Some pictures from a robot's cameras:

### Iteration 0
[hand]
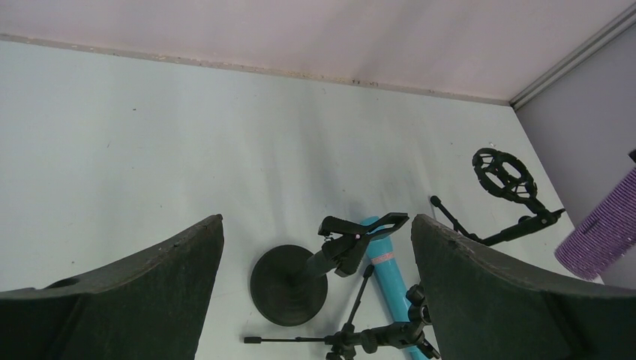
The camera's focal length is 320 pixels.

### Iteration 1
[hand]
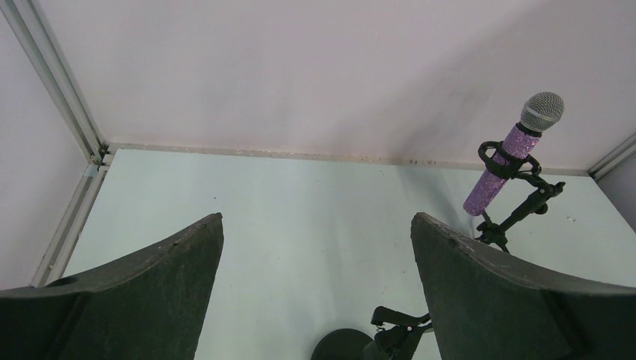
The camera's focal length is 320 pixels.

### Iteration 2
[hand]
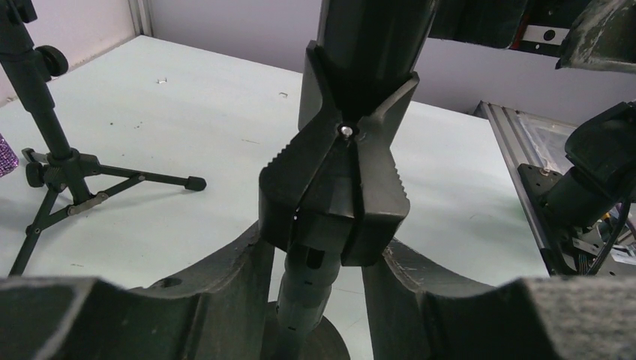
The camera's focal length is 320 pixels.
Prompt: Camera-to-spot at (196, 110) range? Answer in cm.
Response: 47.9

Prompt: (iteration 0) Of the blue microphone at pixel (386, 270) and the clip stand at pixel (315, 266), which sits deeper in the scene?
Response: blue microphone

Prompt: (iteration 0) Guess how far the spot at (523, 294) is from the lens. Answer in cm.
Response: 6.8

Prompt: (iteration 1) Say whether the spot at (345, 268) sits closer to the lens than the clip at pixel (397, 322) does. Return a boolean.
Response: False

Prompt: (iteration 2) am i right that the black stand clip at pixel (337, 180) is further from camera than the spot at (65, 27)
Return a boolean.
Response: False

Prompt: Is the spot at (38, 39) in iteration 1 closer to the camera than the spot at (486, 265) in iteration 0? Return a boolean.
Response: False

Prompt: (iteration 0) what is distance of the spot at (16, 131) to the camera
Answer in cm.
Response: 42.4

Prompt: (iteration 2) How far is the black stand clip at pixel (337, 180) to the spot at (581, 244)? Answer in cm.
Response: 43.4

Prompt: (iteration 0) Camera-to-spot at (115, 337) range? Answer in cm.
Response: 6.9

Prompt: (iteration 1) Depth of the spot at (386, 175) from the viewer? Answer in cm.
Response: 69.5

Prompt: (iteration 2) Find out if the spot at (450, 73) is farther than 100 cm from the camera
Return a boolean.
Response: False

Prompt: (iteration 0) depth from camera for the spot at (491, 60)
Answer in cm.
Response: 74.9

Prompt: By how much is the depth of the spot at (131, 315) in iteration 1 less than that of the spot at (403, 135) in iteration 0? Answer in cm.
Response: 60.6

